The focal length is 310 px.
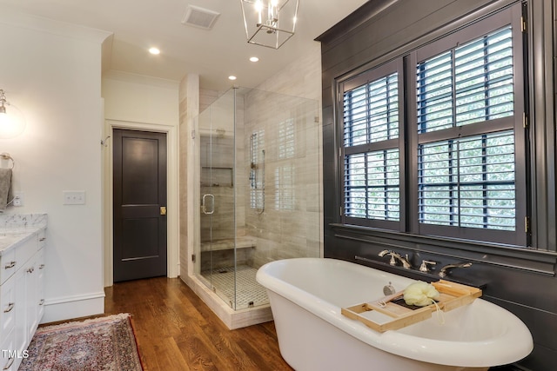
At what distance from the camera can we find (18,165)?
2729 millimetres

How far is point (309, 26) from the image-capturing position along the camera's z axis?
291 centimetres

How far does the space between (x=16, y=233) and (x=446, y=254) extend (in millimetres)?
3124

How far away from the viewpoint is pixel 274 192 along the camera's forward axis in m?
3.66

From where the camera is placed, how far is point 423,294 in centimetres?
164

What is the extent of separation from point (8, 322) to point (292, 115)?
112 inches

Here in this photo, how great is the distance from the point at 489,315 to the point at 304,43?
286 centimetres

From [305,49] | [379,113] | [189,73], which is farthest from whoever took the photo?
[189,73]

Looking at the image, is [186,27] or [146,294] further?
[146,294]

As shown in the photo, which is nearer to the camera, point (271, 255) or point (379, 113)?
point (379, 113)

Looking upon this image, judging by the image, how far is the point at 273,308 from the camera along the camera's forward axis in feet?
7.38

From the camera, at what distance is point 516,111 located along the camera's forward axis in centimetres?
169

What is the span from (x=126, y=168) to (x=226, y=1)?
2.60 metres

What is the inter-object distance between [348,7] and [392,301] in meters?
2.34

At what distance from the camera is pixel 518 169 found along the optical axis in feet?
5.53

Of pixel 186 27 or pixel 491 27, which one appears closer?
pixel 491 27

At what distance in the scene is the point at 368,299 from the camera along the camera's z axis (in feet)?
7.72

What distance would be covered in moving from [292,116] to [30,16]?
101 inches

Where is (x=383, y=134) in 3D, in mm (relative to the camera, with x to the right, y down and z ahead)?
(846, -414, 2500)

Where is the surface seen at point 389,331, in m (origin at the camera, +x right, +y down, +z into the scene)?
(0.48, 0.64, 1.35)

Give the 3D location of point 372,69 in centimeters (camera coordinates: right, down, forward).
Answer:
(79, -99, 262)

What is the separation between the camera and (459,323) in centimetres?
174

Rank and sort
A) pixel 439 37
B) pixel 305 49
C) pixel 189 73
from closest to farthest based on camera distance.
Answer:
pixel 439 37 → pixel 305 49 → pixel 189 73
